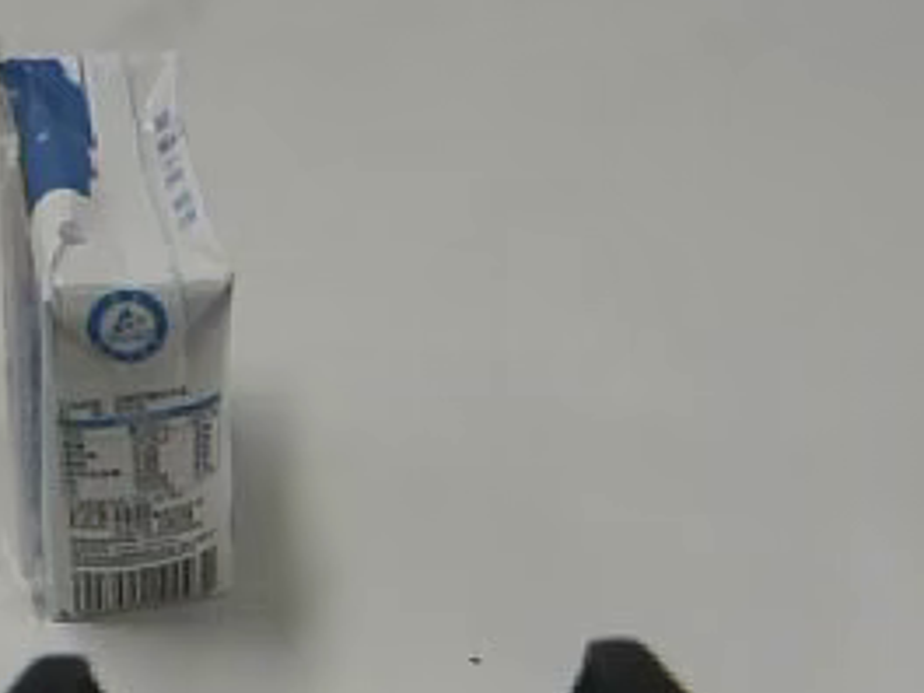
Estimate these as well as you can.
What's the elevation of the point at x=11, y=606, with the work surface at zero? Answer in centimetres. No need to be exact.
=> About 0 cm
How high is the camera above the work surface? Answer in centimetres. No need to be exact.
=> About 32 cm
